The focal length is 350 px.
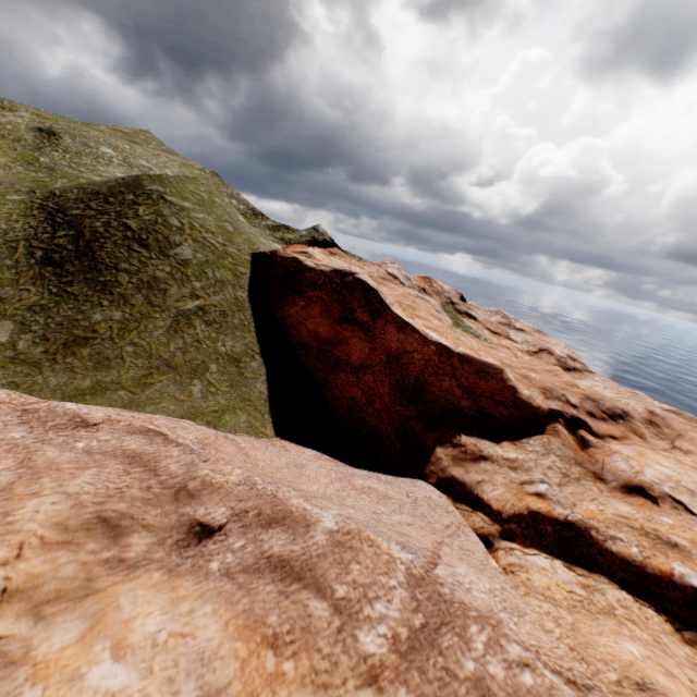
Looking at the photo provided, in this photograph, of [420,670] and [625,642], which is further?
[625,642]

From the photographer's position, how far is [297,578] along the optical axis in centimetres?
1047

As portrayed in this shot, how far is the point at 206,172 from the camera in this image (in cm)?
6312

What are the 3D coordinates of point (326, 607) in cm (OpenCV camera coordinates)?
(-64, 737, 993)

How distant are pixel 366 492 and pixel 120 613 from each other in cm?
1050

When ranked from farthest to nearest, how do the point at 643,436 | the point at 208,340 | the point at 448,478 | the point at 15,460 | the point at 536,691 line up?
the point at 643,436 → the point at 208,340 → the point at 448,478 → the point at 15,460 → the point at 536,691

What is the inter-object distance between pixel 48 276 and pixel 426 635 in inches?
1006

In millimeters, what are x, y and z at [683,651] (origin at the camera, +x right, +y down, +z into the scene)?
(13453, 12184, 14000)

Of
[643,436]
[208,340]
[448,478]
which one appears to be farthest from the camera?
[643,436]

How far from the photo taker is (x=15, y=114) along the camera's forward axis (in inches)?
1916

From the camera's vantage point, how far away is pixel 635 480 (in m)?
22.3

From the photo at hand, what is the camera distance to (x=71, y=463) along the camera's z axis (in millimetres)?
12336

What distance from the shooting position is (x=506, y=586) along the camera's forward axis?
13.2m

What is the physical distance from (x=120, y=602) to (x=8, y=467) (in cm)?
619

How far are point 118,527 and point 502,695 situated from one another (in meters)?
11.8

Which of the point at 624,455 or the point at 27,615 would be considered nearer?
the point at 27,615

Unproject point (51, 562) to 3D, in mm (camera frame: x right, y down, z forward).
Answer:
(-8422, 6073, 9891)

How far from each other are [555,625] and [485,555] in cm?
312

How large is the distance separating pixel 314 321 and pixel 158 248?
1167 cm

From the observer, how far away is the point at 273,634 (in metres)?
9.28

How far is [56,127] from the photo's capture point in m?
49.9

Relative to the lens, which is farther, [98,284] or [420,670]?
[98,284]

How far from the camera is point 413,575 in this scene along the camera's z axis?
11141mm
